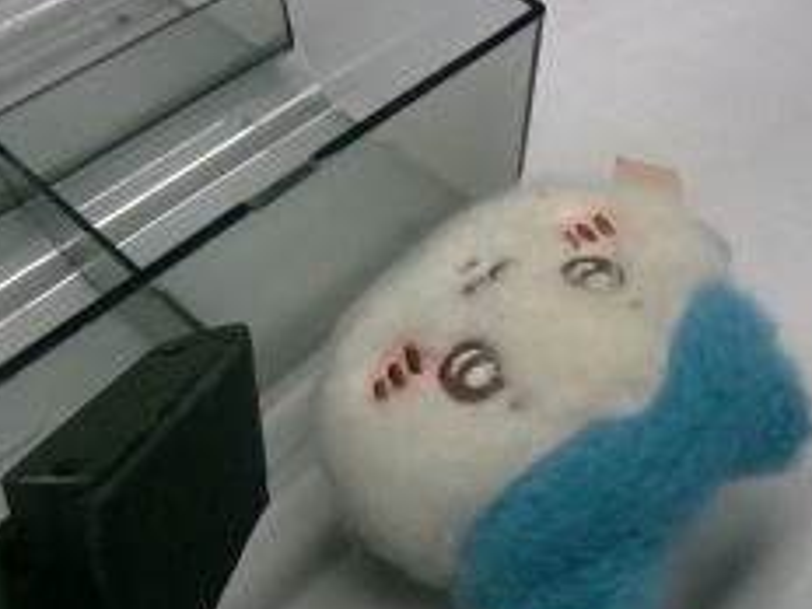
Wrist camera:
Query: Set the gripper width for the plush near (554, 404): how wide is it? Measure in inches.
Result: 2.4
Query: Range to the plush near (554, 404)? Measure in inches.
Result: 3.5
